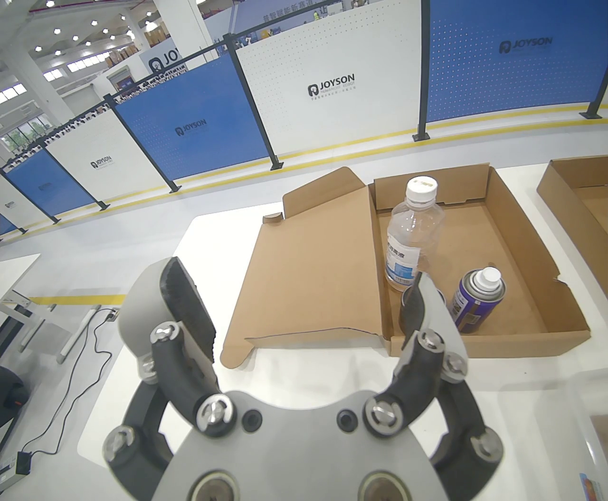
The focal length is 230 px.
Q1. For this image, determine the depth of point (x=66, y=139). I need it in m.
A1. 2.6

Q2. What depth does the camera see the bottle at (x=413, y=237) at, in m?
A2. 0.3

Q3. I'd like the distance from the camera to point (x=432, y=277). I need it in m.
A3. 0.4

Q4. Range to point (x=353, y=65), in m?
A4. 1.8

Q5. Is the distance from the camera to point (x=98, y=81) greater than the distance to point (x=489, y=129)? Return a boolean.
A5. true

